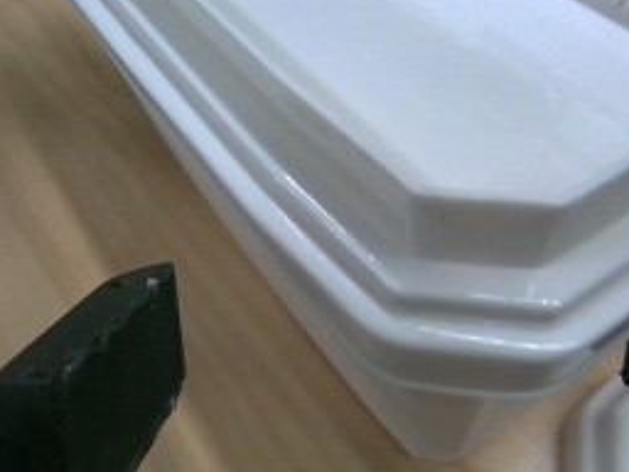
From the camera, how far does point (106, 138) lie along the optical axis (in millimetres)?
269

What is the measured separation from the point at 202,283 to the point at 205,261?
0.033 feet

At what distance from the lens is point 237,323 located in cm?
20.3

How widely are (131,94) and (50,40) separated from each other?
7.8 centimetres

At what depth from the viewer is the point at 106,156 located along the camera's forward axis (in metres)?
0.26

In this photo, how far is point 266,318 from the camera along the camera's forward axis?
202mm

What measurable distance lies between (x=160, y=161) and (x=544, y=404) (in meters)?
0.19

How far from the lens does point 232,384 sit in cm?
19.0

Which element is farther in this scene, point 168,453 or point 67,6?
point 67,6

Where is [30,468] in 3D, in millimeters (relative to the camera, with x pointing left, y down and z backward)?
(33, 27, -63)

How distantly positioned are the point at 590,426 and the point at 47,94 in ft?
0.97

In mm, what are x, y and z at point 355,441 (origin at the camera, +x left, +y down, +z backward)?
(-14, 67, -172)

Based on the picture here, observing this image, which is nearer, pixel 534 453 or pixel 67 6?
pixel 534 453

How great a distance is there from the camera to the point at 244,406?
185 mm

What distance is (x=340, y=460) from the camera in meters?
0.17

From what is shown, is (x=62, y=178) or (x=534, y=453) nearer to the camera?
(x=534, y=453)

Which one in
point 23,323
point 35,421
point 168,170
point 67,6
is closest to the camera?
point 35,421

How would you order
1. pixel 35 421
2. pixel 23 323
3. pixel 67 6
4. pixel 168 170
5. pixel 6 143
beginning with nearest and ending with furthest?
1. pixel 35 421
2. pixel 23 323
3. pixel 168 170
4. pixel 6 143
5. pixel 67 6

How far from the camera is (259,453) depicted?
0.17 m

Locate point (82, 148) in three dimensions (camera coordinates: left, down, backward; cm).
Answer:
(11.1, -4.2, -26.8)

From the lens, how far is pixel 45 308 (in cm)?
22.0

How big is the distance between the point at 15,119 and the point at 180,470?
208 millimetres
